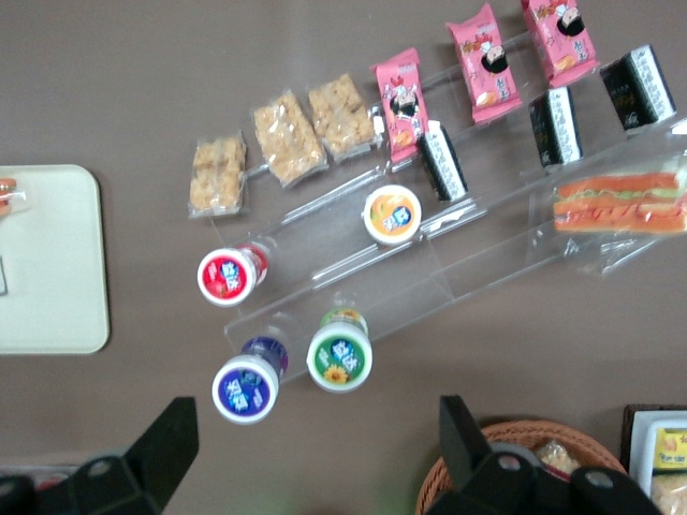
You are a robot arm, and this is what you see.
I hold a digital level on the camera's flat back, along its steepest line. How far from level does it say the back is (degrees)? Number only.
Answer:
7
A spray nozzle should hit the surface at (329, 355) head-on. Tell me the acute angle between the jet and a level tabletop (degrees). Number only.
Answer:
89
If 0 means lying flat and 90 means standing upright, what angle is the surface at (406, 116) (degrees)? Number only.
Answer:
4
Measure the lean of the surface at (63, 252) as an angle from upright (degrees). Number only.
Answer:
90
